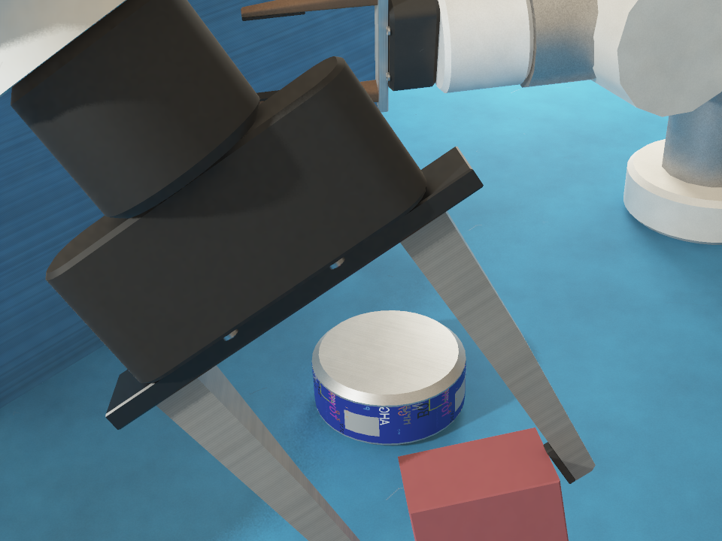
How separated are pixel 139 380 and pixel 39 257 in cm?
31.2

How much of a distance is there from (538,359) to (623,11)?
0.669 ft

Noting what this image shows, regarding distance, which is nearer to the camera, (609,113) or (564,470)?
(564,470)

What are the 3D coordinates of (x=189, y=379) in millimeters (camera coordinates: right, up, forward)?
(-45, -29, 251)

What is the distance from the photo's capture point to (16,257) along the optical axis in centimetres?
52.2

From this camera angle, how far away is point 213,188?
9.00 inches

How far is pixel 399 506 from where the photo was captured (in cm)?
46.8

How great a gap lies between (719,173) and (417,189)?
48.8 cm

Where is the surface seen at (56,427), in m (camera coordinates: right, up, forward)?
(-0.171, -0.088, 0.529)

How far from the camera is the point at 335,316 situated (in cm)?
61.1

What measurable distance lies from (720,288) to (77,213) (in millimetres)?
410

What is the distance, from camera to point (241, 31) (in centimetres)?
60.4

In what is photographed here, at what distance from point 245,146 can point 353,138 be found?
1.02 inches

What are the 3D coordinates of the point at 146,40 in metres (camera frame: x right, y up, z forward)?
(-0.048, 0.051, 0.210)

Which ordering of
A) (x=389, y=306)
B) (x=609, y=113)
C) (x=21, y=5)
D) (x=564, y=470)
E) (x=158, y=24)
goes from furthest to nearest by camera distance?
1. (x=609, y=113)
2. (x=389, y=306)
3. (x=564, y=470)
4. (x=158, y=24)
5. (x=21, y=5)

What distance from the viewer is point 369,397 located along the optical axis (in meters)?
0.488

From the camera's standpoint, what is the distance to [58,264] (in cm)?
24.0

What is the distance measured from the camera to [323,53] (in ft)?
2.215

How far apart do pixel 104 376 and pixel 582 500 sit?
0.286 m

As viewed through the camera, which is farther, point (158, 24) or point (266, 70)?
point (266, 70)

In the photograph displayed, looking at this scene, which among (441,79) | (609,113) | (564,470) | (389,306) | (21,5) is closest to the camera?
(21,5)

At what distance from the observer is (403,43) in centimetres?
52.5
